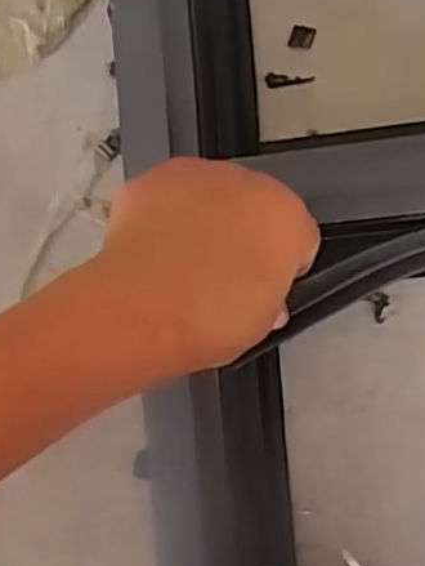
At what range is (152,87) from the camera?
1.240ft

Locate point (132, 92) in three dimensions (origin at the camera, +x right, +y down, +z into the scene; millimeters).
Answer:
(-39, -93, 380)

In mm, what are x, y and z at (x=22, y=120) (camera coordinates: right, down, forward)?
(-116, -99, 477)

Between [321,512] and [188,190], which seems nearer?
[188,190]

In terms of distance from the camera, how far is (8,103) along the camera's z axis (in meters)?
0.48

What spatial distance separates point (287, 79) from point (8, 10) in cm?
17.7

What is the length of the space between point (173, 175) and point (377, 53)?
200mm

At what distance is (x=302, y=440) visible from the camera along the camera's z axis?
1.384ft

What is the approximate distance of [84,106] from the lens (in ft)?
1.54

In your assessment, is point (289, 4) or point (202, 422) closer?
point (202, 422)

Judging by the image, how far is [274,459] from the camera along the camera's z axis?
41.0 cm

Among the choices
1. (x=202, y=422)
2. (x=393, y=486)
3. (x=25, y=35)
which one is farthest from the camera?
(x=25, y=35)

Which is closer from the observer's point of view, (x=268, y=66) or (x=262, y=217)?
(x=262, y=217)

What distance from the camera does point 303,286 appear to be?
363 mm

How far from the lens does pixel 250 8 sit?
0.45 m

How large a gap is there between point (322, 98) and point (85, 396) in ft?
0.87

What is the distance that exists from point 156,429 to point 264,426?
0.238 ft

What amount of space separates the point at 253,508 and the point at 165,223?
186 millimetres

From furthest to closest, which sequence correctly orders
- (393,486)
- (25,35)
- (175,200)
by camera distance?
(25,35) → (393,486) → (175,200)

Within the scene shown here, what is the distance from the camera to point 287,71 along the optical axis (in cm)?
44.5

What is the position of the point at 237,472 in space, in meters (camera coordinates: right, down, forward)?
(0.013, 0.097, 0.381)

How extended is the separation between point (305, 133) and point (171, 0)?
0.344 feet

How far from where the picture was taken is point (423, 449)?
1.354 feet
